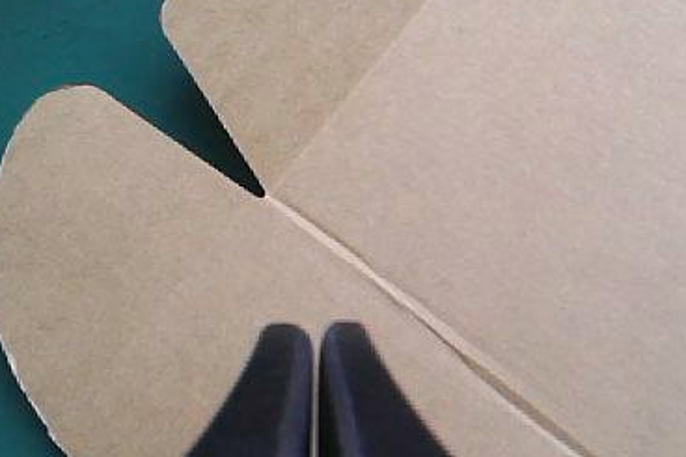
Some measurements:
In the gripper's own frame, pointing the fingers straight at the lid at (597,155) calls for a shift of 9.3 centimeters to the right and 3.3 centimeters down.
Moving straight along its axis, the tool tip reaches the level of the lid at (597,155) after 17.0 centimeters.
